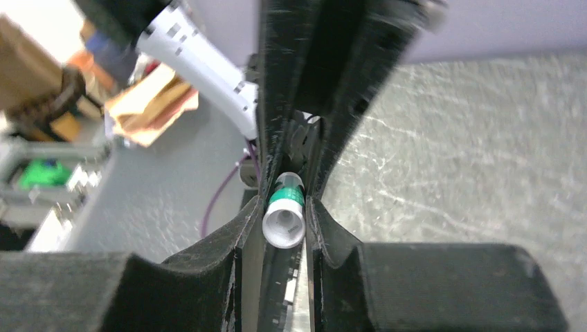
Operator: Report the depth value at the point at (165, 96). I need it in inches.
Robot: Around 26.1 inches.
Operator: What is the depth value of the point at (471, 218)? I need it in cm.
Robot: The depth is 45.6 centimeters.
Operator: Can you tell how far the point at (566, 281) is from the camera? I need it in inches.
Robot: 15.3 inches.
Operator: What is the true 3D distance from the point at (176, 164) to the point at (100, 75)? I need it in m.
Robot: Somewhere around 2.010 meters.
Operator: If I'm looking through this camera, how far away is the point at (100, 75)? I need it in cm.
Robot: It's about 215.2 centimeters away.
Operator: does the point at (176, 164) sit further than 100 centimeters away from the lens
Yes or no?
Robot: No.
